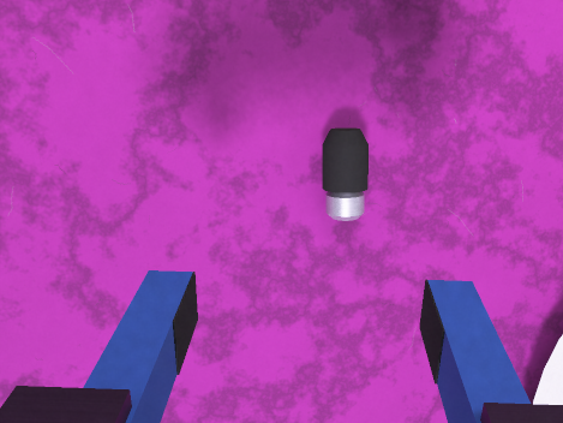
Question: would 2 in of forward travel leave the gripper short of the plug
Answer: Yep

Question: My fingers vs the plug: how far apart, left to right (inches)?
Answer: Right: 0.6 in

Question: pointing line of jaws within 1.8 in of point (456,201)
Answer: Nope

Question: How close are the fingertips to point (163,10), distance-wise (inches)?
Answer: Roughly 5.7 in

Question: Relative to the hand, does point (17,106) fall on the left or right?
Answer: Left

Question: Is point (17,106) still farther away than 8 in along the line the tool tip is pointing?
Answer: Nope

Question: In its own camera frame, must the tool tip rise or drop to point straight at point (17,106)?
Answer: Up

